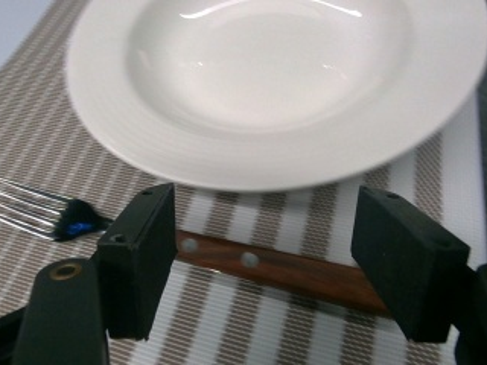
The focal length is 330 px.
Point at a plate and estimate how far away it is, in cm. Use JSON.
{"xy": [276, 84], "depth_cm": 18.7}
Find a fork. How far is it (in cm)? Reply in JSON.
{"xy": [276, 266], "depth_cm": 13.5}
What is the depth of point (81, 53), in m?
0.18
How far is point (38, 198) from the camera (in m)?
0.18
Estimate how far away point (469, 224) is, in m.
0.14
